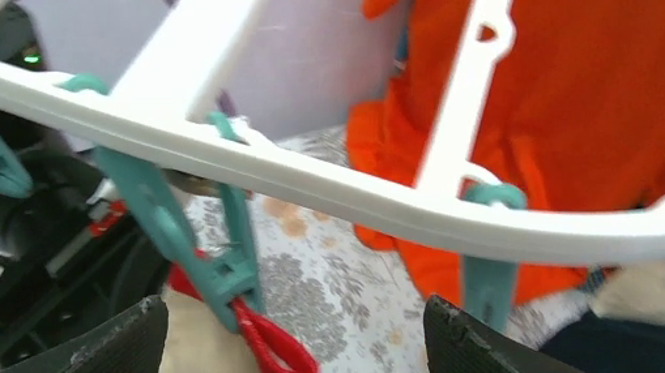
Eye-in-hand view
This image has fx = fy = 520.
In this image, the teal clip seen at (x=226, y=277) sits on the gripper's left.
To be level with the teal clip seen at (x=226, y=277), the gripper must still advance 1.2 cm.
